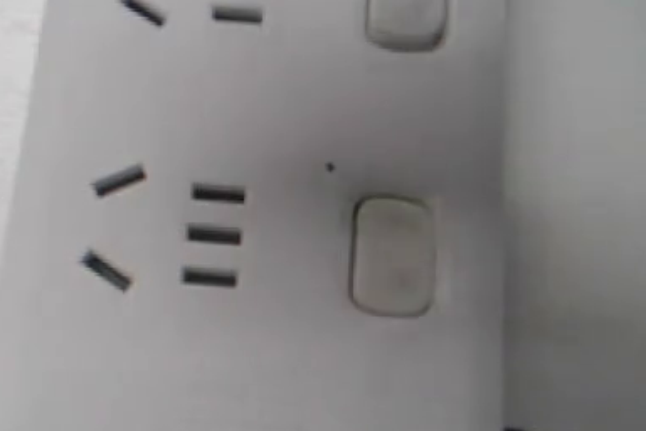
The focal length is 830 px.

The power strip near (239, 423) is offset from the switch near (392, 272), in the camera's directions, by 2.0 centimeters left, 1.9 centimeters down and 0.6 centimeters back.
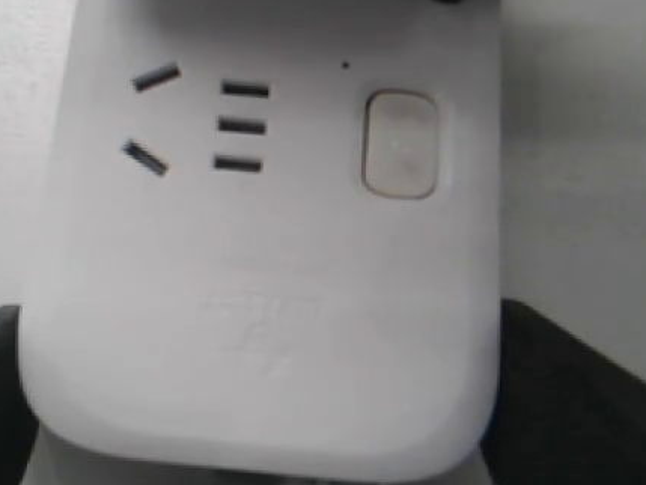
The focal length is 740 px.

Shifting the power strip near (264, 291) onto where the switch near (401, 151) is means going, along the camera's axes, 2.1 centimeters right, 2.1 centimeters up and 0.6 centimeters forward.
